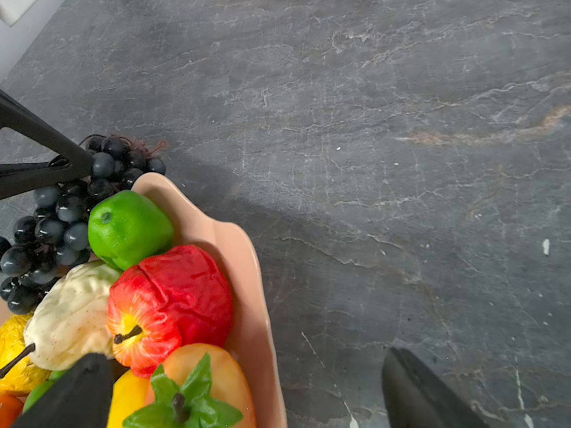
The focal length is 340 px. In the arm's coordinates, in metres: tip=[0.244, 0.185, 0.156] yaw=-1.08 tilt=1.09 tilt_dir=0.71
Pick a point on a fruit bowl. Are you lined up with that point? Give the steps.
Fruit bowl: at (220, 237)
Where the gripper would land, going straight down: (335, 390)
Gap right in the image ≈ -0.049 m
Gap up in the image ≈ 0.077 m
Image right, in the arm's axes = (cos(yaw), sin(yaw)) = (cos(-1.08), sin(-1.08)) = (0.471, -0.882)
Image up, in the arm's axes = (-sin(yaw), cos(yaw)) = (0.882, 0.471)
Move = gap right × image right + gap up × image up = -0.049 × (0.471, -0.882) + 0.077 × (0.882, 0.471) = (0.045, 0.079) m
Target = tip + move = (0.244, 0.185) + (0.045, 0.079) = (0.289, 0.264) m
Length of the move = √(0.045² + 0.079²) = 0.091 m
Lined up (within 0.02 m)? 0.091 ≥ 0.02, so no
